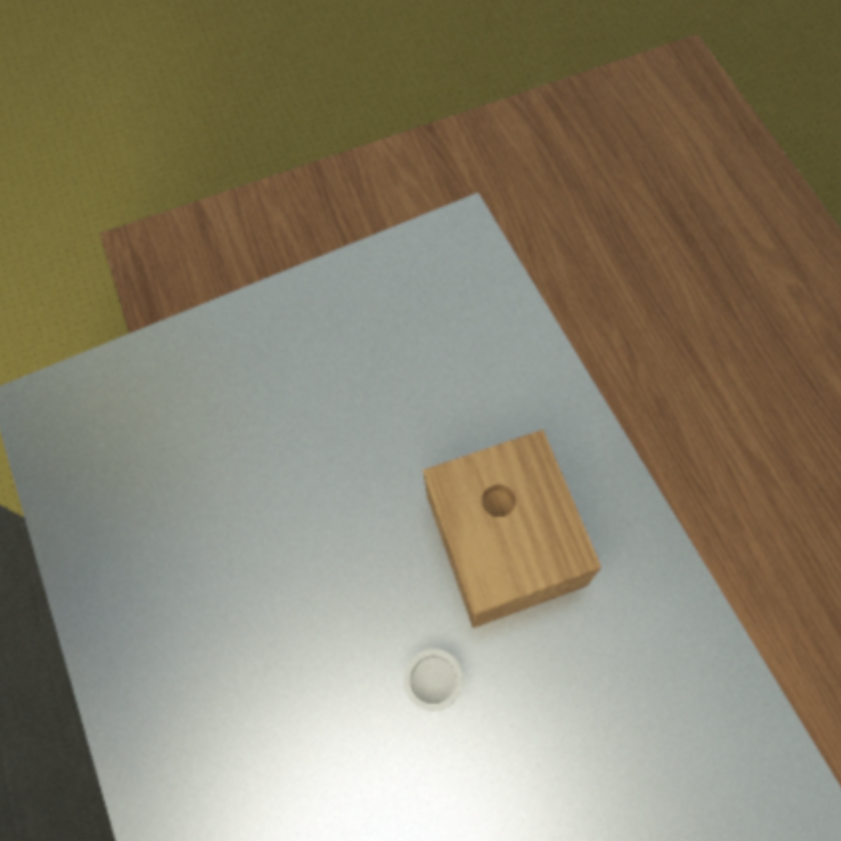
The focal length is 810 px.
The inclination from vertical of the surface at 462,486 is 90°.
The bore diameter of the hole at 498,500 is 2 centimetres.
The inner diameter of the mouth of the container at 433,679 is 3 centimetres.
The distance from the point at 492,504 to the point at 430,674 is 12 centimetres.
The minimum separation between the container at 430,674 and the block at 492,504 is 2 centimetres.
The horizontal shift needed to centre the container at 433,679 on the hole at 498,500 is 11 centimetres.
